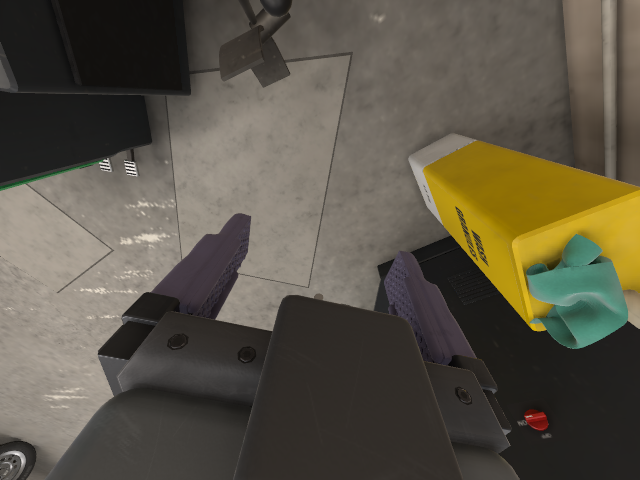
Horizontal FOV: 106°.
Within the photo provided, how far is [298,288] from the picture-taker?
1461 millimetres

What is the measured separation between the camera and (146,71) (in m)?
0.682

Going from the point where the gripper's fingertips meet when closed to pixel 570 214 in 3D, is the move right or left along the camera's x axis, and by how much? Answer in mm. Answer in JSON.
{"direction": "right", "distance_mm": 420}

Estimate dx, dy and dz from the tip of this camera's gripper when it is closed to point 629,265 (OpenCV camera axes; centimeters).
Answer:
(56.2, 3.9, 28.0)

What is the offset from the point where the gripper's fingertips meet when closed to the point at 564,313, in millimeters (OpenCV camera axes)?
(470, 134, 305)

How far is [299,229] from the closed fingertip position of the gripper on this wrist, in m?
1.100

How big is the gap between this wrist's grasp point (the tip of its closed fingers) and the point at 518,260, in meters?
0.469

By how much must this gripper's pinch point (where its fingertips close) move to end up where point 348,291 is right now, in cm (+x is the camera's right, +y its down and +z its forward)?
(17.1, 30.4, 129.5)

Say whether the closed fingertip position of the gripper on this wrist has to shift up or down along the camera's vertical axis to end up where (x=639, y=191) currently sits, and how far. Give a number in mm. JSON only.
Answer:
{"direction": "up", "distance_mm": 83}

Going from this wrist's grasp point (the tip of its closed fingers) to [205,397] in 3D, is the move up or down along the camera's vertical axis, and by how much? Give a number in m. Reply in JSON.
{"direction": "down", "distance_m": 0.029}

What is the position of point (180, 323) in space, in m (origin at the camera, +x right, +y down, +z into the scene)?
(-0.038, 0.023, 0.066)

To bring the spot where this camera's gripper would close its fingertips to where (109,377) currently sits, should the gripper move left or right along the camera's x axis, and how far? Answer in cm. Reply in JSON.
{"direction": "left", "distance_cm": 6.2}

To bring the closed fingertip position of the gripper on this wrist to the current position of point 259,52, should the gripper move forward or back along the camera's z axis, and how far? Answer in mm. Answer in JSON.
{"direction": "forward", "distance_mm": 277}

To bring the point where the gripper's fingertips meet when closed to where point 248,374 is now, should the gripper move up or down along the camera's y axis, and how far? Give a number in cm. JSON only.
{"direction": "down", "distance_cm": 2.6}

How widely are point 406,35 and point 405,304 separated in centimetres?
106.6

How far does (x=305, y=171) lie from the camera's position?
1098 mm

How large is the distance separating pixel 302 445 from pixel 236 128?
1163mm

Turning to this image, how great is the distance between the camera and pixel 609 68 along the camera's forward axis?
0.714 metres

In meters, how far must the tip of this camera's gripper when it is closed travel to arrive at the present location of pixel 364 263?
1.216

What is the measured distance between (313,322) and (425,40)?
1.136 meters
